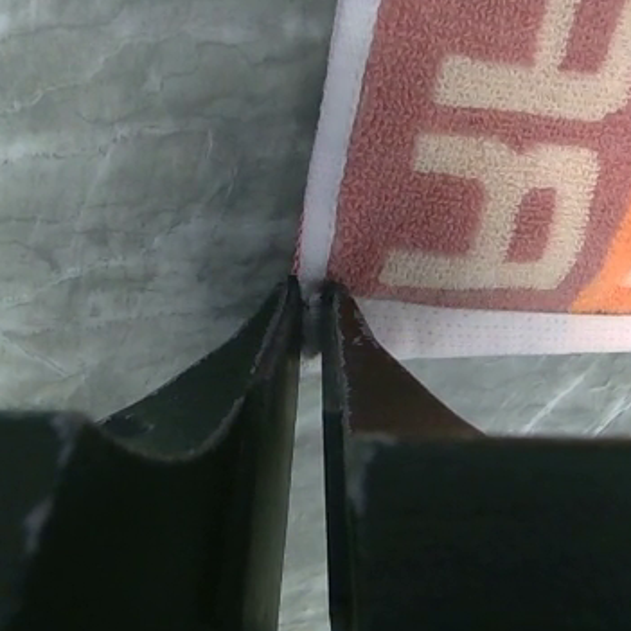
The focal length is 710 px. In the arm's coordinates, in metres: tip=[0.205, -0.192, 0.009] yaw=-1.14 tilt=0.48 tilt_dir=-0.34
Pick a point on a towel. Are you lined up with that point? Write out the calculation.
Towel: at (619, 108)
Where the gripper would land: (310, 295)
Gap right in the image: about 0.065 m
Gap up in the image: about 0.036 m
Image right, in the arm's axes = (cos(yaw), sin(yaw)) = (cos(-1.14), sin(-1.14)) = (0.418, -0.909)
Image up, in the arm's axes = (-sin(yaw), cos(yaw)) = (0.909, 0.418)
Move = gap right * image right + gap up * image up = 0.065 * (0.418, -0.909) + 0.036 * (0.909, 0.418) = (0.060, -0.044) m
Goal = tip + move = (0.205, -0.192) + (0.060, -0.044) = (0.265, -0.236) m
Length of the move = sqrt(0.060^2 + (-0.044)^2) = 0.074 m
Lined up (within 0.02 m)? 0.074 >= 0.02, so no
